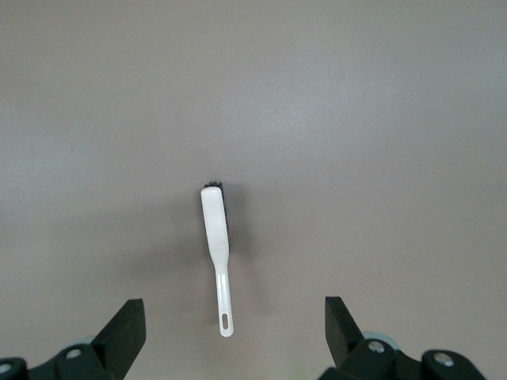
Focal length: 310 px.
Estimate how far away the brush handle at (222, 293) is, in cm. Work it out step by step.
Real size ≈ 12.6 cm
Edges: (220, 267), (227, 336)
Size in pixels = √((227 − 220)² + (336 − 267)²) = 69 px
Depth = focal length × real size / size in pixels = 310 × 12.6 / 69 = 56.6 cm
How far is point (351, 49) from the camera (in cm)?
56.8
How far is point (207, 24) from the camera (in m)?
0.56
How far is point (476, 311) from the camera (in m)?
0.64
